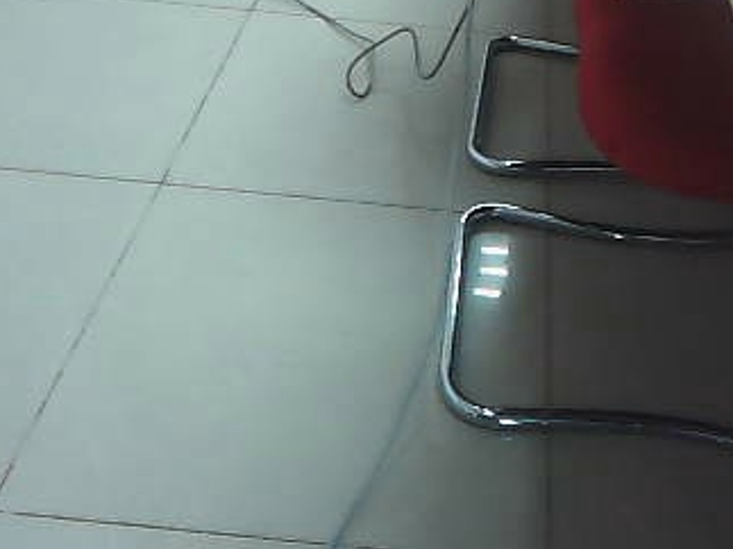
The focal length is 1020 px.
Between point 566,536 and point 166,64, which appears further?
point 166,64

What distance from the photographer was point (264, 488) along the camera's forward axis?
3.965 feet

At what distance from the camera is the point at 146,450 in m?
1.25

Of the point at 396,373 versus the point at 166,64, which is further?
the point at 166,64

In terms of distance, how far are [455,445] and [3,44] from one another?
126.3cm

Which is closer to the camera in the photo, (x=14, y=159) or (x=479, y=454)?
(x=479, y=454)

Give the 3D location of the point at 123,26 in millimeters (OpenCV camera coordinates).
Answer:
(-479, -492, 2041)

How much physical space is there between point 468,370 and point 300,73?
793 millimetres

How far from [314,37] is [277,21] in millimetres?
100

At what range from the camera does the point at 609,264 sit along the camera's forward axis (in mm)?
1487

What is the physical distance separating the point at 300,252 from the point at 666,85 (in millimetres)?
680

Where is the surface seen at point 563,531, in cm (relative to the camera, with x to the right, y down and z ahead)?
(21.9, 28.4, 115.2)

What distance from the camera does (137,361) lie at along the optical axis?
1360mm

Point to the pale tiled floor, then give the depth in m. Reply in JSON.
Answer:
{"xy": [41, 323], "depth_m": 1.414}

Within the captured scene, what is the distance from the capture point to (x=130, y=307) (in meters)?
1.43

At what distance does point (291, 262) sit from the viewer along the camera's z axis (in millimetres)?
1497

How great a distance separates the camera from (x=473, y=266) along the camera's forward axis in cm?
148.8

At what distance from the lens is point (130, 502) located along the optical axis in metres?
1.20
